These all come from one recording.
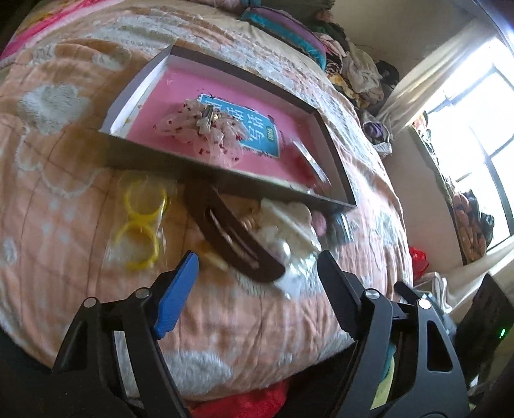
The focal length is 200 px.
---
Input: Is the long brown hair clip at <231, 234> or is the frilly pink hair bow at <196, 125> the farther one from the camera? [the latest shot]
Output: frilly pink hair bow
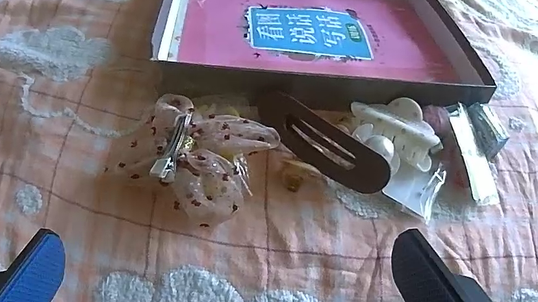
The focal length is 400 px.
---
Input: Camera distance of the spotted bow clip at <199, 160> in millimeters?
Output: 244
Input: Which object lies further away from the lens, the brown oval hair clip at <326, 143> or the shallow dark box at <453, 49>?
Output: shallow dark box
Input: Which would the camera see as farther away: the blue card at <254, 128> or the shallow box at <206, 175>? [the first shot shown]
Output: blue card
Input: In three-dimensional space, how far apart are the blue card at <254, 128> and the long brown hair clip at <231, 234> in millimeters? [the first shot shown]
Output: 172
